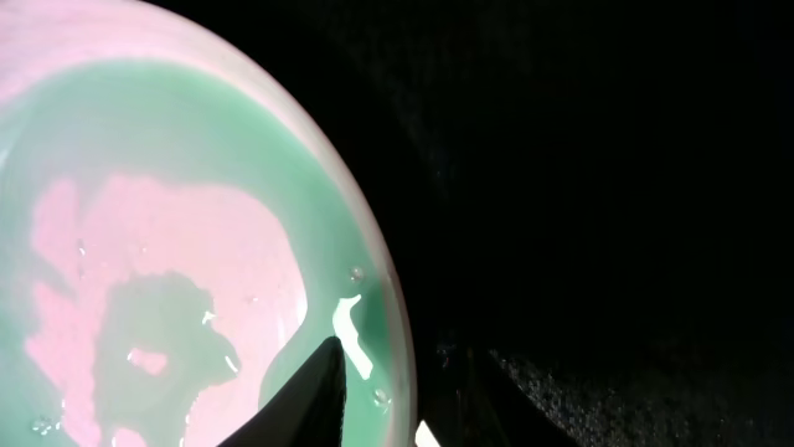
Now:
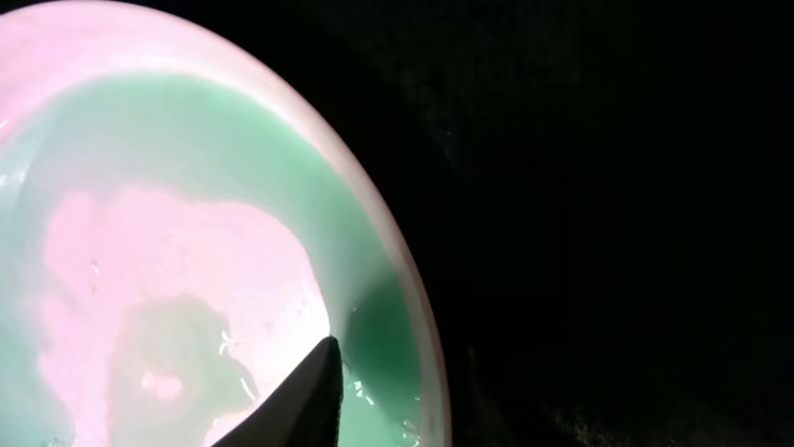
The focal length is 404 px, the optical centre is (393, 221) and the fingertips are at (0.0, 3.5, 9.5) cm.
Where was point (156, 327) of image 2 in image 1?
[141, 303]
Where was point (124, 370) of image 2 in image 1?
[110, 346]
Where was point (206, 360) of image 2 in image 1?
[190, 334]
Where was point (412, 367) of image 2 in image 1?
[382, 336]
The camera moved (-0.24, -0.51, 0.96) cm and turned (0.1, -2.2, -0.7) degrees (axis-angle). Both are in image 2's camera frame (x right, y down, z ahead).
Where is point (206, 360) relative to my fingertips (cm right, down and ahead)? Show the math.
In image 1: (190, 334)
Lens distortion: small
With the camera's turn undone = (190, 334) rotated by (-0.1, 2.2, 0.7) degrees = (208, 330)
Parallax in y = 330 − 360 = -30 px
Pixels from centre = 330 − 221 = 109 px
Depth = (focal length × move down − pixels from centre × move ahead) ÷ parallax = (404 × (-0.51) − 109 × 0.96) ÷ (-30) = (-206.04 − 104.64) ÷ (-30) = -310.68 ÷ (-30) = 10.4 cm
Right of the camera = (x − centre x) × depth ÷ focal length = (206 − 393) × 10.4 ÷ 404 = -4.8 cm
Down from the camera = (y − centre y) × depth ÷ focal length = (360 − 221) × 10.4 ÷ 404 = 3.6 cm
From the fingertips = (right, down, depth) − fingertips = (-4.8, 3.6, 10.4) − (0.0, 3.5, 9.5) = (-4.8, 0.1, 0.9) cm
Between the fingers? maybe
